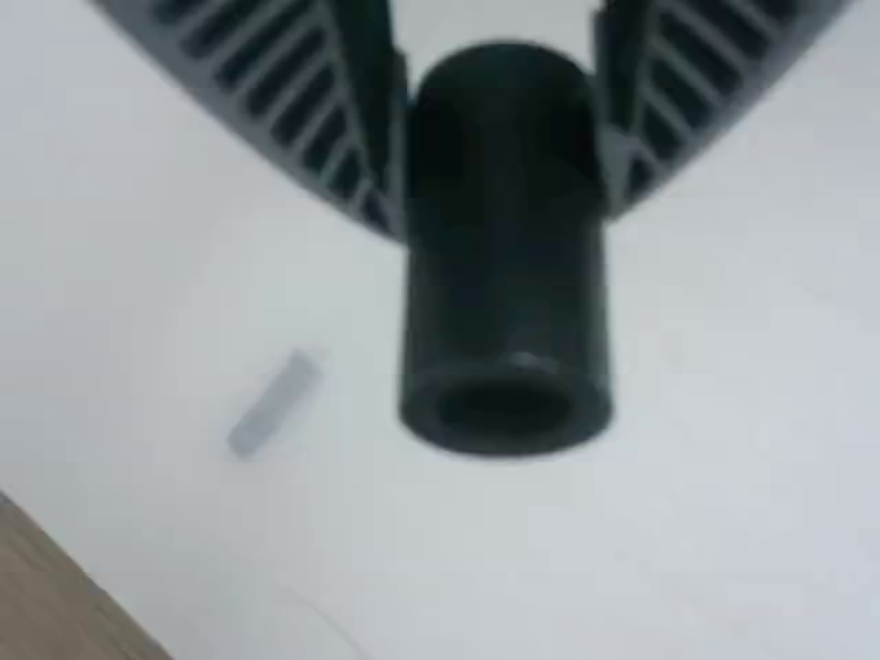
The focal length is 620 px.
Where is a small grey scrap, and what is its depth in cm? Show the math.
Pixel: (271, 402)
Endpoints: (237, 453), (311, 359)
Span in the image = √((311 − 237)² + (453 − 359)²) = 120 px
Real span ≈ 4.9 cm
Distance = focal length × real span ÷ span in the image = 620 × 4.9 ÷ 120 = 25.3 cm
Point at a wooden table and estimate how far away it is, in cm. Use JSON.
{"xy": [41, 593], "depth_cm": 25.6}
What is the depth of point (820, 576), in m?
0.29
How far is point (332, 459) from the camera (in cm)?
26.3
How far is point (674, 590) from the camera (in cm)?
28.9
